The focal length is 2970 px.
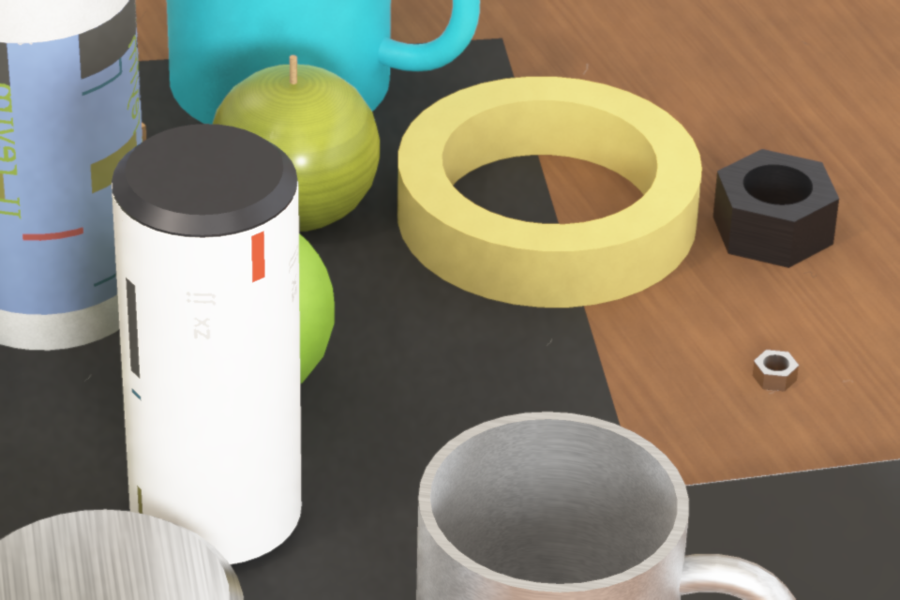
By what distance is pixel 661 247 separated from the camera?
102.2cm

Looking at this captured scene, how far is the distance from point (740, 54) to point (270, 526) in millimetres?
337

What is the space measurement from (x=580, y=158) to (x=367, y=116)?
96 mm

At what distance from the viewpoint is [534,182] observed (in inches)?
42.36

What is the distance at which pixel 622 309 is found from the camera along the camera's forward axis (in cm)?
101.8

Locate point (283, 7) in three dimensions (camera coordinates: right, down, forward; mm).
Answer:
(-59, -104, 1059)

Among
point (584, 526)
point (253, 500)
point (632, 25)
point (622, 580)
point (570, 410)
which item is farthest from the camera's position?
point (632, 25)

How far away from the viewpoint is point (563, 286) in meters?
1.012

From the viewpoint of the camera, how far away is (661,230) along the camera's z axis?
1017 mm

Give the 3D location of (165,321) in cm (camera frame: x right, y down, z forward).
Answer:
(-8.1, 0.6, 85.0)

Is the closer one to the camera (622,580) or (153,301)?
(622,580)

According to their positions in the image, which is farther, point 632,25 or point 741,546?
point 632,25

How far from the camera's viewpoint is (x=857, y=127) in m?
1.110

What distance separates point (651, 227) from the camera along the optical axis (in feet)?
3.331

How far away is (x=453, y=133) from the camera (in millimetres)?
1059

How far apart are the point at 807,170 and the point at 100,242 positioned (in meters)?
0.254

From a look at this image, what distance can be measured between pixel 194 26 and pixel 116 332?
135 mm
